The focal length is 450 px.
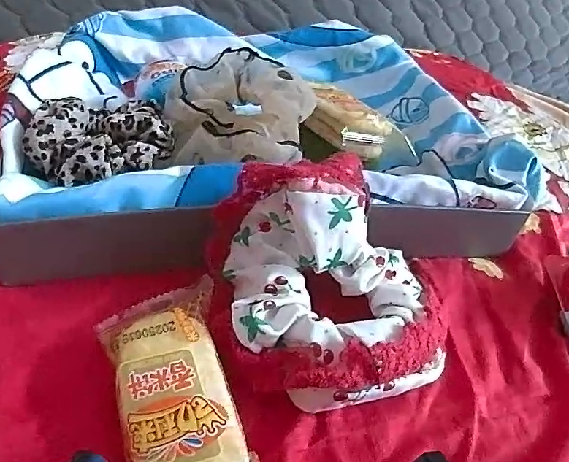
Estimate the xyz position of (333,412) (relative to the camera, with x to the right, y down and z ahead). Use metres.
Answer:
(0.019, 0.069, 0.163)

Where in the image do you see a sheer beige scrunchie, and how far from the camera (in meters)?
(242,109), 0.238 meters

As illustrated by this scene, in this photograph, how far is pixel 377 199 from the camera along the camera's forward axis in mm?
220

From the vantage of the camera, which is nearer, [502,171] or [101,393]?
[101,393]

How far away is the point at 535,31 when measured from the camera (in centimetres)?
73.4

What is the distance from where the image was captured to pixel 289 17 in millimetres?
609

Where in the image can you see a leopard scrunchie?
(96, 134)

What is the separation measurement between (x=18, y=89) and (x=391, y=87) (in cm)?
29.3

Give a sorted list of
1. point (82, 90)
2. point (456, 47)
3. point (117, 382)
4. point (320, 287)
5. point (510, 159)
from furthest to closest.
point (456, 47) → point (82, 90) → point (510, 159) → point (320, 287) → point (117, 382)

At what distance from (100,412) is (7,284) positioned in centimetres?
8.7

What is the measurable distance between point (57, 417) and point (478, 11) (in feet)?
2.753

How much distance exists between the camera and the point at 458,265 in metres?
0.255

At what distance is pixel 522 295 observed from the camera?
0.240 m

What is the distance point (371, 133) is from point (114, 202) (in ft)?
0.482

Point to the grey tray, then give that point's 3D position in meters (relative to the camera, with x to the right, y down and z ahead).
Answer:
(96, 251), at (-0.085, 0.007, 0.193)

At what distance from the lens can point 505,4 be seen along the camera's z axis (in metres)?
0.691

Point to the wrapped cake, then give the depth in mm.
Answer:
(180, 419), 133 mm

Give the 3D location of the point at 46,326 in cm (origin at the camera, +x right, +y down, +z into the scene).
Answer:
(-10.5, 3.8, 17.6)

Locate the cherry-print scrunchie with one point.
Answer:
[322, 302]

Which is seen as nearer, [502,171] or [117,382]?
[117,382]

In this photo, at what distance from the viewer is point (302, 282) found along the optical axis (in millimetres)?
184

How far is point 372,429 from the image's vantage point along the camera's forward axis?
0.160 m
